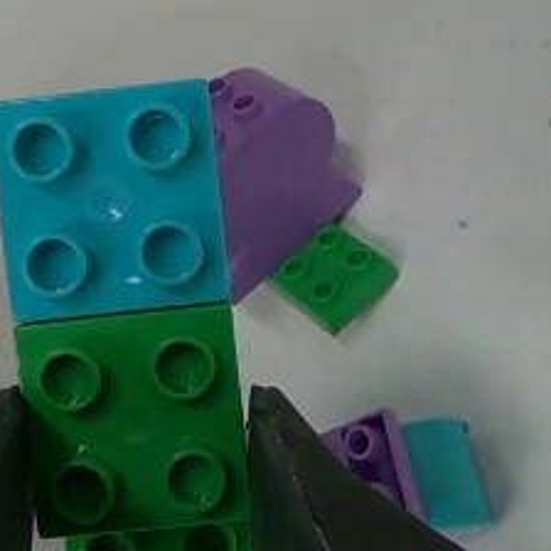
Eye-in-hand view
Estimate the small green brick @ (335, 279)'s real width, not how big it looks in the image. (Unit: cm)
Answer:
around 3.1 cm
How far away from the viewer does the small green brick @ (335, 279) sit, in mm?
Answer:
around 332 mm
